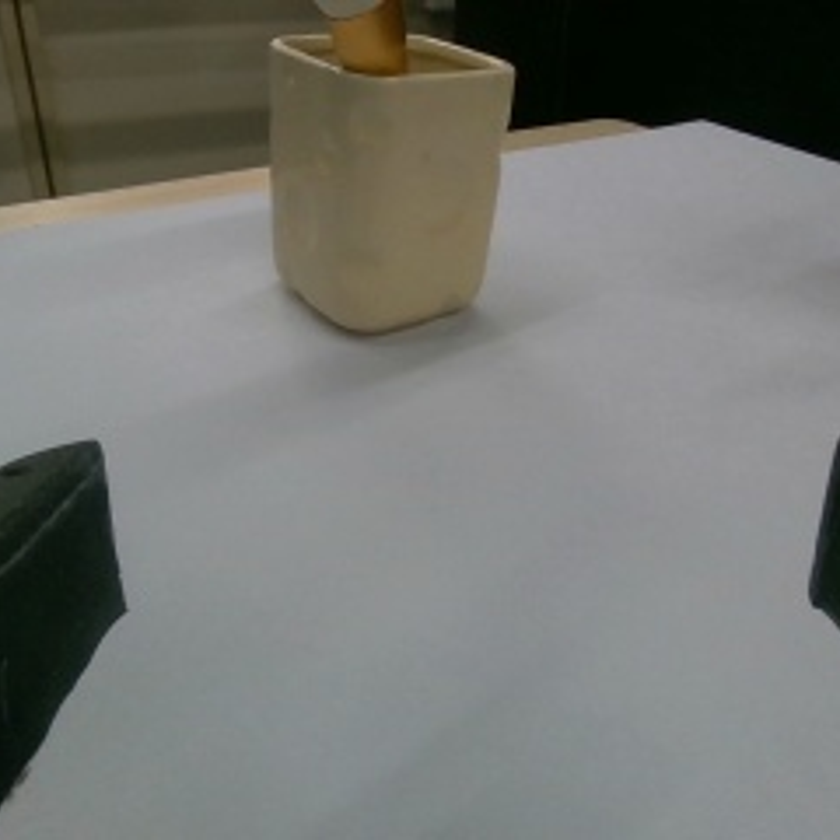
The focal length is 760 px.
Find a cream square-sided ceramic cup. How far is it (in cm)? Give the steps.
Location: (386, 141)
Opposite edges: (392, 78), (392, 327)
Apparent size = 327 − 78 = 249 px
Physical size ≈ 10.1 cm
Distance = focal length × physical size ÷ apparent size = 760 × 10.1 ÷ 249 = 30.8 cm
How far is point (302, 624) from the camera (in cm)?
20.7
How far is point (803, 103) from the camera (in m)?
1.07
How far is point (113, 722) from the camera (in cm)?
17.9
